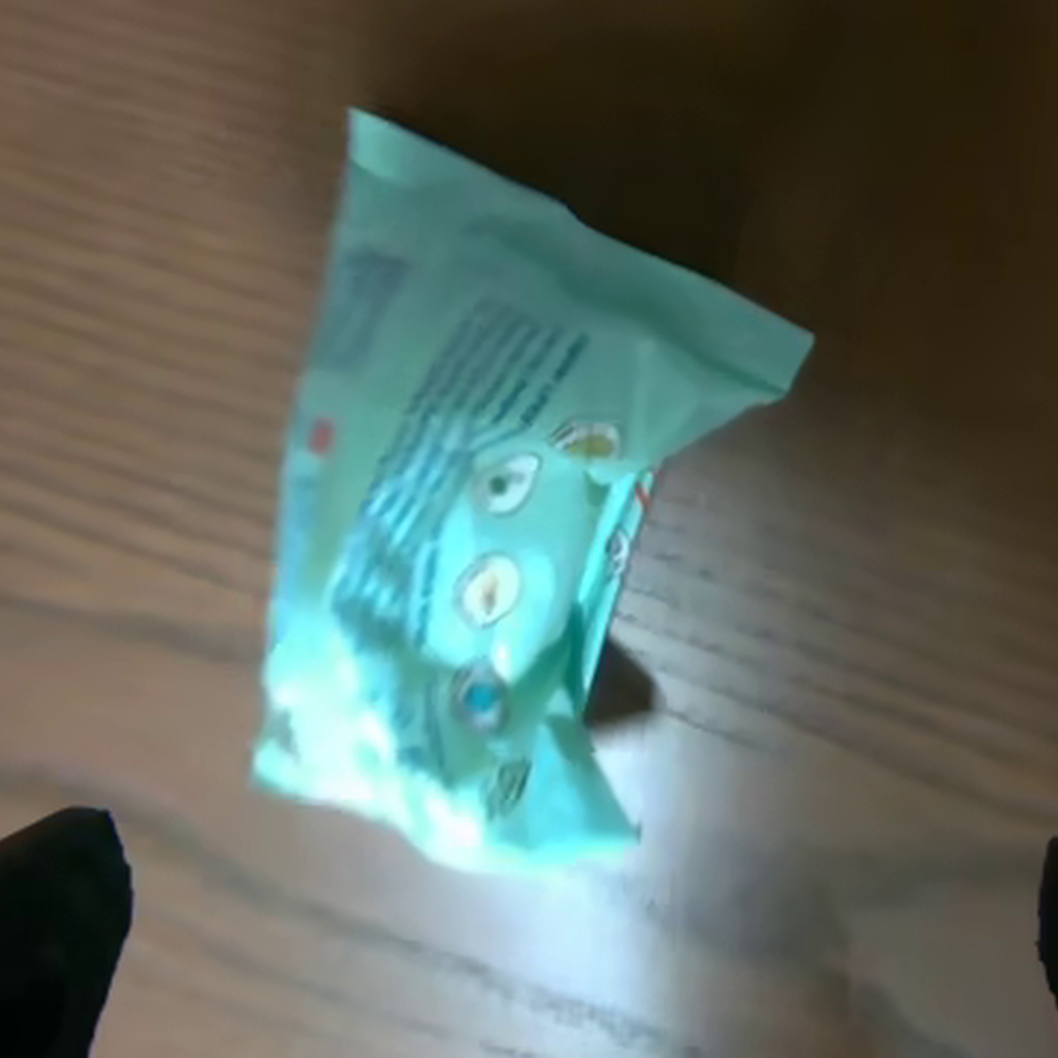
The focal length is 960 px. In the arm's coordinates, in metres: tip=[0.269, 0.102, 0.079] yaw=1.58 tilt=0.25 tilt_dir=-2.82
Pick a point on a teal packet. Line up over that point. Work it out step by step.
Teal packet: at (486, 559)
Where the gripper would land: (611, 621)
Offset right in the image ≈ -0.020 m
Offset up in the image ≈ 0.016 m
Image right, in the arm's axes = (cos(yaw), sin(yaw)) = (cos(1.58), sin(1.58)) = (-0.009, 1.000)
Image up, in the arm's axes = (-sin(yaw), cos(yaw)) = (-1.000, -0.009)
Move = offset right × image right + offset up × image up = -0.020 × (-0.009, 1.000) + 0.016 × (-1.000, -0.009) = (-0.016, -0.020) m
New position = tip + move = (0.269, 0.102) + (-0.016, -0.020) = (0.253, 0.082) m
Distance to move = √((-0.016)² + (-0.020)²) = 0.026 m
Lined up to begin with (within 0.02 m)? 0.026 ≥ 0.02, so no
